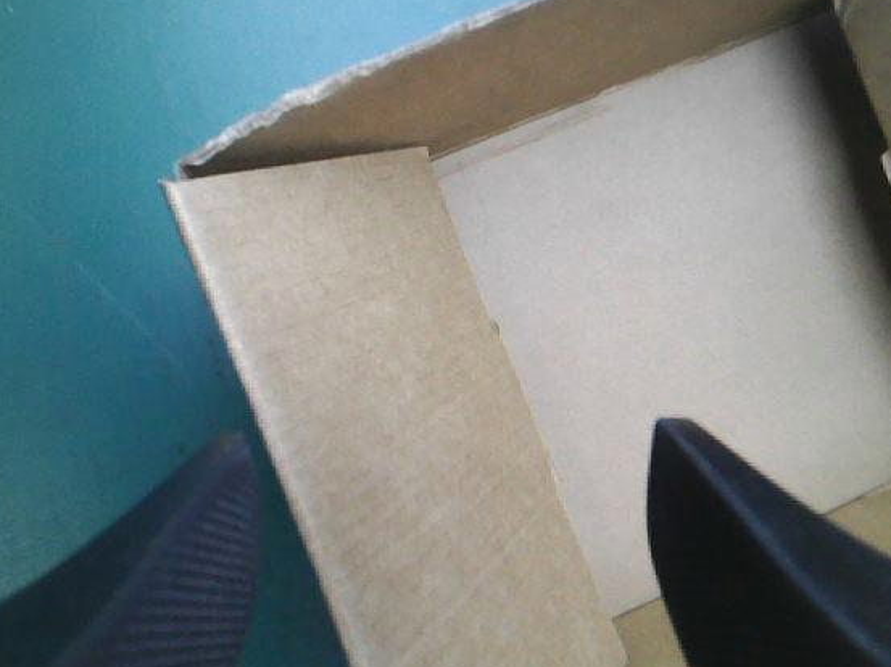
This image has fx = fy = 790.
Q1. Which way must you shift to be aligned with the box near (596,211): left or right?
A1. Should be right.

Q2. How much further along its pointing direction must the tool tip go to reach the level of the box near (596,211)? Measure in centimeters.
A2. Close to 18.2 cm.

